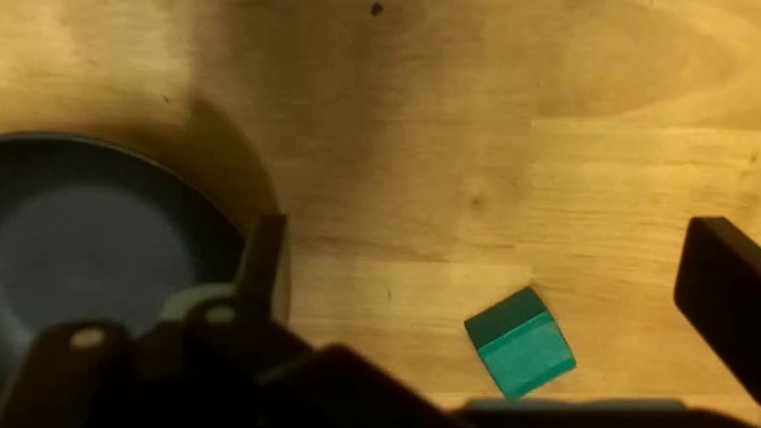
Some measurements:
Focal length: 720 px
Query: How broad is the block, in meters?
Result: 0.042
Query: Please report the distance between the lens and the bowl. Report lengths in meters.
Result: 0.331
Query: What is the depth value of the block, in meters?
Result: 0.356
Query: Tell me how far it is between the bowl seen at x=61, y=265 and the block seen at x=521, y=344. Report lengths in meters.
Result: 0.222
